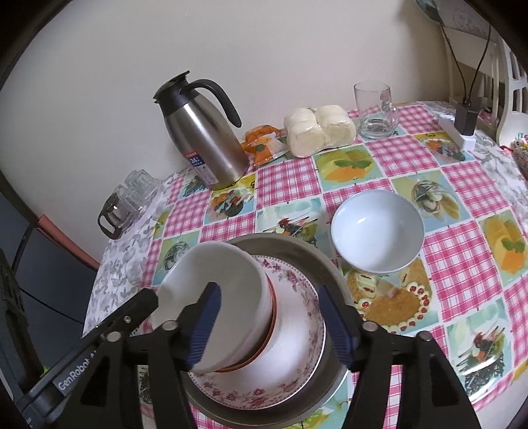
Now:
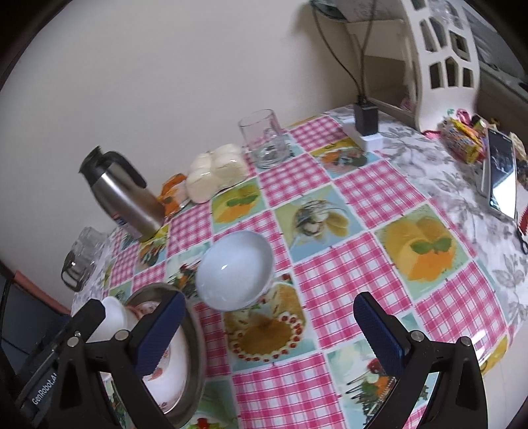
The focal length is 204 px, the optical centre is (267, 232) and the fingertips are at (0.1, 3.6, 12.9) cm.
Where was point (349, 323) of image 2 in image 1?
[464, 299]
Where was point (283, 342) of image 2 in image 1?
[411, 313]
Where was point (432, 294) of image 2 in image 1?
[513, 285]
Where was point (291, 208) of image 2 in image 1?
[408, 182]
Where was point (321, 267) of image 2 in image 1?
[442, 243]
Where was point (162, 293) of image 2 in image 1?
[275, 246]
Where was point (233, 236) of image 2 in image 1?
[369, 193]
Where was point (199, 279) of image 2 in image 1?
[333, 233]
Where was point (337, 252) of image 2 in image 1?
[453, 232]
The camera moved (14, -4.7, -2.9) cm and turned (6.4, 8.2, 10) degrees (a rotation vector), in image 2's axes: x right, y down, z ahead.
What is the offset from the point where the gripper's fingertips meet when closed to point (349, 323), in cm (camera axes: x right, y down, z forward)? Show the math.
Match in image 1: (464, 299)
Lens distortion: too large to triangulate
Estimated depth ≈ 20.8 cm
Right of the camera ≈ 9.7 cm
Down from the camera ≈ 10.7 cm
From the fingertips = (right, down, depth) - fingertips = (9.7, 10.7, 20.8) - (0.1, 3.6, 12.9) = (9.6, 7.1, 7.9) cm
Between the fingers? no
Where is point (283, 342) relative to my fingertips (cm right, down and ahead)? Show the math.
Match in image 1: (411, 313)
Lens distortion: too large to triangulate
Estimated depth ≈ 22.4 cm
Right of the camera ≈ 2.0 cm
Down from the camera ≈ 13.5 cm
From the fingertips = (right, down, depth) - fingertips = (2.0, 13.5, 22.4) - (0.1, 3.6, 12.9) = (1.9, 9.9, 9.5) cm
Between the fingers? no
